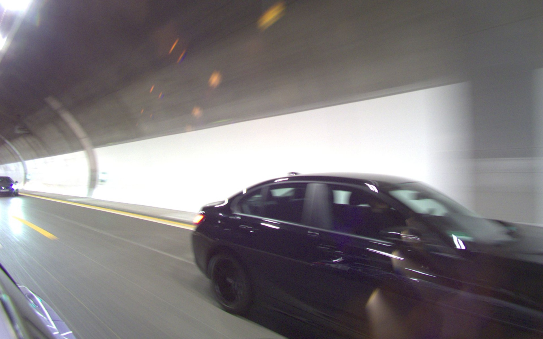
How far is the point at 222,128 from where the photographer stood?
940 cm

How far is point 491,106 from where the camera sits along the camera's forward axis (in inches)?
193

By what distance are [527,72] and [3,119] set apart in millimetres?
32381

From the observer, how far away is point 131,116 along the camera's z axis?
41.7 ft

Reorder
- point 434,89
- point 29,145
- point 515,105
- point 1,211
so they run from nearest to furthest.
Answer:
point 515,105
point 434,89
point 1,211
point 29,145

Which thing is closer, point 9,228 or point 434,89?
point 434,89

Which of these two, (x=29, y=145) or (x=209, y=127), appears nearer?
(x=209, y=127)

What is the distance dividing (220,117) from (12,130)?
26319 millimetres

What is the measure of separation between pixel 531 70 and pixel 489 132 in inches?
41.5

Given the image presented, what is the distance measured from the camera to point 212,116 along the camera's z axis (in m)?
9.46

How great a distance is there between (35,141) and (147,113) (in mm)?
18576

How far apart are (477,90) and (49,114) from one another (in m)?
22.0

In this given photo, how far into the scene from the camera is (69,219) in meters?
9.48

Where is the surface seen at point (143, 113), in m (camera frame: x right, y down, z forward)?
(-5.28, -2.26, 12.00)

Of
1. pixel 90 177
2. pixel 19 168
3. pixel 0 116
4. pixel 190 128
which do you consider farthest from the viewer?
pixel 19 168

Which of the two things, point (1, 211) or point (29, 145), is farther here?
point (29, 145)

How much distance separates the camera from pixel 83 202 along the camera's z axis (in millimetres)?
14937

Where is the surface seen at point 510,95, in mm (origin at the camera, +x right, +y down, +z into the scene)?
(4056, -1174, 4696)

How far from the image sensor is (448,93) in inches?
206

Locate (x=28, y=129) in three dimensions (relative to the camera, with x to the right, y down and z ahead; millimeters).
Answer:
(-19138, -3015, 22592)

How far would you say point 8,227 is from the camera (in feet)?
26.6

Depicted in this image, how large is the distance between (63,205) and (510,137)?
691 inches

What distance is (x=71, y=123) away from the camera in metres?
17.1
